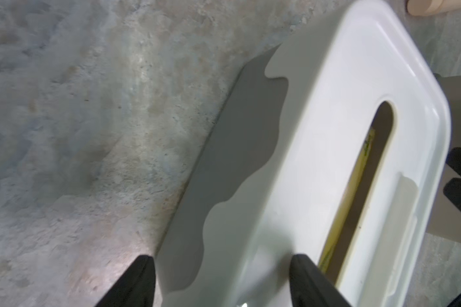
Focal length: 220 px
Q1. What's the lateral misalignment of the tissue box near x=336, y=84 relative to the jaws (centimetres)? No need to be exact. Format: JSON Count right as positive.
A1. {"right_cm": 5}

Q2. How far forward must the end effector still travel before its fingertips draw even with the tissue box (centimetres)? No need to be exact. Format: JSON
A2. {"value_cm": 4}

